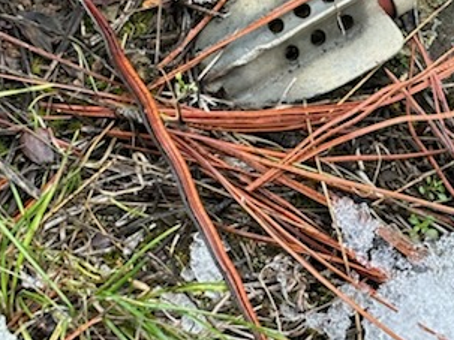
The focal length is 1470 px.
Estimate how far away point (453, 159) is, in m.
0.637
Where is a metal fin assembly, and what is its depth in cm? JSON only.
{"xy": [307, 27], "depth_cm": 64.9}
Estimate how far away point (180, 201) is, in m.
0.614
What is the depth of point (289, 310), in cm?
59.9
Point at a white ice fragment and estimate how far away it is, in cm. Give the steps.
Position in the image: (201, 264)
Edge pixels: (195, 234), (212, 292)
Size in the image = √((212 - 195)² + (292 - 234)²) = 60 px
Physical size ≈ 2.5 cm
Distance from the camera = focal length × physical size / size in the image = 1470 × 2.5 / 60 = 61.2 cm
